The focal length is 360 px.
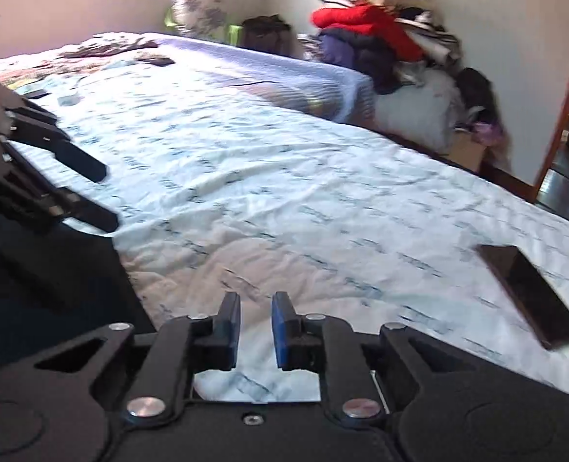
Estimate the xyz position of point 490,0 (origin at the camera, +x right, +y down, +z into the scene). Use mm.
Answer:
(1400, -1490, 1746)

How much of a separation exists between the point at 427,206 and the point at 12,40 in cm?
239.7

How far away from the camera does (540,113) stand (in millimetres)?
1864

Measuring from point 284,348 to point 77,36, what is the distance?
255.1 cm

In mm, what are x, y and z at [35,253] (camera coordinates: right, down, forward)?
(-209, 21, 254)

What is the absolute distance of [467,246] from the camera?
377 mm

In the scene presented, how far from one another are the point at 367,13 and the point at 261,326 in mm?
1981

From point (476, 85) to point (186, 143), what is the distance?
218.3cm

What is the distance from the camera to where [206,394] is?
199 millimetres

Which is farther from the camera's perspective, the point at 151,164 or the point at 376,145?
the point at 376,145

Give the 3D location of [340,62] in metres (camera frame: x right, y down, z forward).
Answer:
(0.322, -0.921, 1.832)

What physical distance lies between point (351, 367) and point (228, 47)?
165.2 cm

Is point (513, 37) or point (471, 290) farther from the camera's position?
point (513, 37)

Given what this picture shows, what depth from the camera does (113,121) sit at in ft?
1.801

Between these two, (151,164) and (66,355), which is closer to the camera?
(66,355)

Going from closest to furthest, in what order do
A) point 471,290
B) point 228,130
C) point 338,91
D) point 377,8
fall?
1. point 471,290
2. point 228,130
3. point 338,91
4. point 377,8

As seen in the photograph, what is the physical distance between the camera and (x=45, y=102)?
0.625 metres

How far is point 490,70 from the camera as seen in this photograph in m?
1.975

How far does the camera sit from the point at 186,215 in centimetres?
35.0

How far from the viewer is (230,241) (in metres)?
0.328

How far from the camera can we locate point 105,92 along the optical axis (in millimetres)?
692

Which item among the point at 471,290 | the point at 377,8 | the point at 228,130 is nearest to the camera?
the point at 471,290

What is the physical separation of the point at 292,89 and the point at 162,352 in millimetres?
1044
